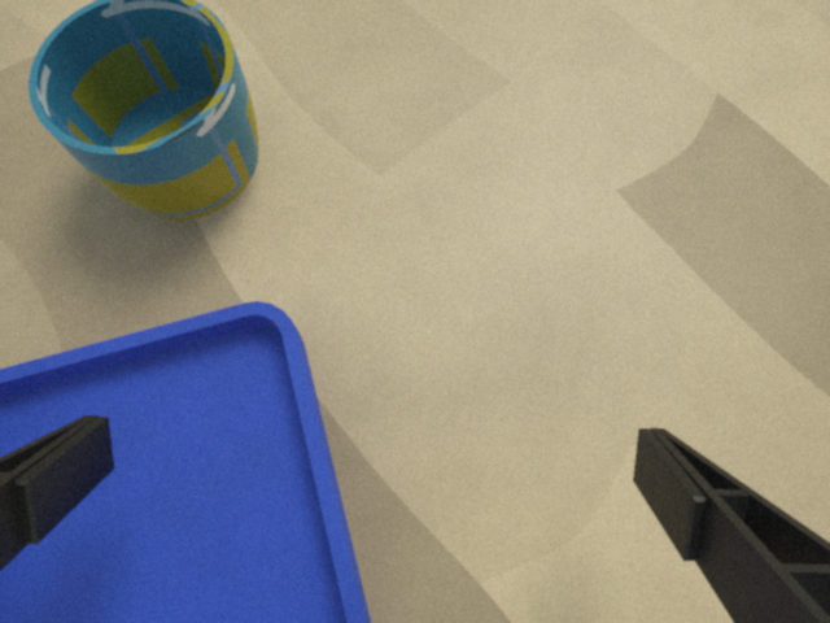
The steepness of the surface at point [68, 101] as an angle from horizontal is 88°.
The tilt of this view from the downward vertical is 20°.
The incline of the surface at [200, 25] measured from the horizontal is 90°.
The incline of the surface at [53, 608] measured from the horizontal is 0°.
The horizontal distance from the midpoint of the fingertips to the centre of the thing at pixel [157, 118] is 106 millimeters.
